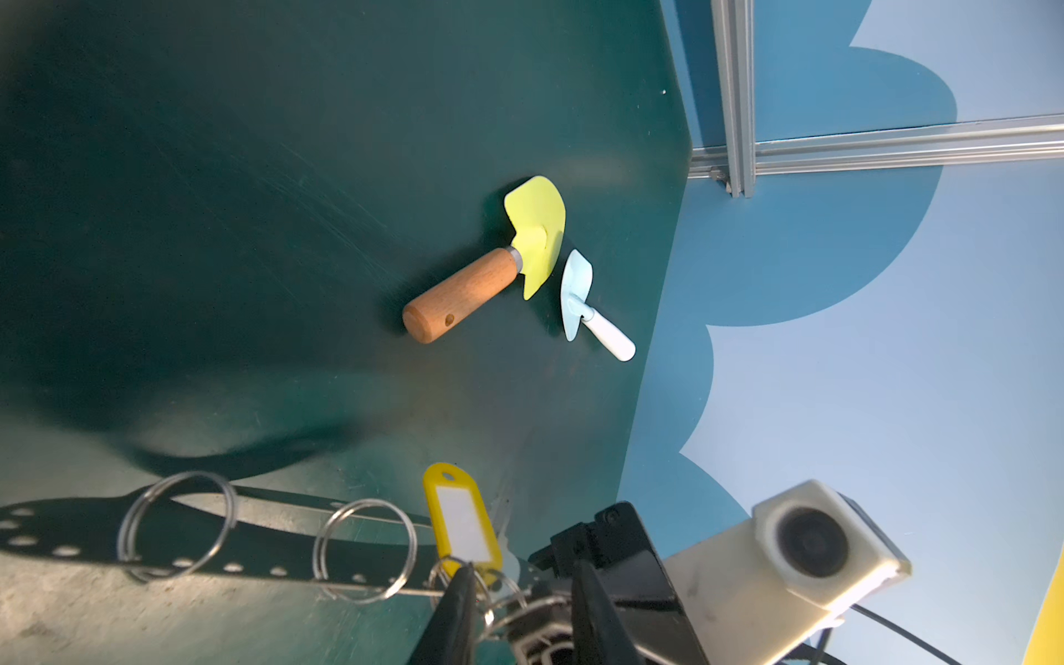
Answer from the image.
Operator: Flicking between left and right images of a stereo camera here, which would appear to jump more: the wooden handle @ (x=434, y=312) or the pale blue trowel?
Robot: the wooden handle
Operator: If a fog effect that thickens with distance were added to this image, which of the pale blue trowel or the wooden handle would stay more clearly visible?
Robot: the wooden handle
